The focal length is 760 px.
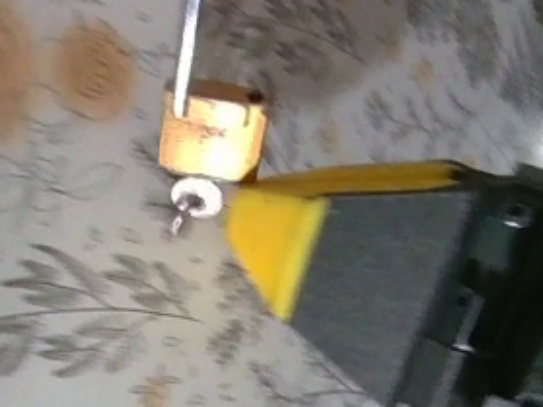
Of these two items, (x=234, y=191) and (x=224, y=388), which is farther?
(x=224, y=388)

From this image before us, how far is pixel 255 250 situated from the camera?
20.8 centimetres

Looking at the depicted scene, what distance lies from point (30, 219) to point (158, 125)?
0.06 m

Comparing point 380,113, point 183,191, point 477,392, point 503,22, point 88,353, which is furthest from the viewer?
point 503,22

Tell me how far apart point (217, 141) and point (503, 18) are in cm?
30.1

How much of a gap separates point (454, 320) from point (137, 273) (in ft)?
0.30

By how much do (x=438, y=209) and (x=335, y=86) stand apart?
136 mm

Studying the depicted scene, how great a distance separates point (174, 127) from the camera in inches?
8.18

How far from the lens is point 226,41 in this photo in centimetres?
26.1

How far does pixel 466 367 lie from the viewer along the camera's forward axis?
196mm

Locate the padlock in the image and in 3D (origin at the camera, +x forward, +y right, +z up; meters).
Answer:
[213,131], at (0.207, -0.016, 0.020)

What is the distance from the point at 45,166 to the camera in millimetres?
199

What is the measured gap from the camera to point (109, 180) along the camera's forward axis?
217mm

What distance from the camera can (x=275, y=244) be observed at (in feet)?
0.66

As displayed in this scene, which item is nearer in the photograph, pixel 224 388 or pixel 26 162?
pixel 26 162

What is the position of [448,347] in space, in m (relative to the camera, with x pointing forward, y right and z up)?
(0.196, 0.043, -0.036)

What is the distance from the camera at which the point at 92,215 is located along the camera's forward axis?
0.21 m

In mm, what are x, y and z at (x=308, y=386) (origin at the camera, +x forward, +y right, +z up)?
(292, 13, -70)
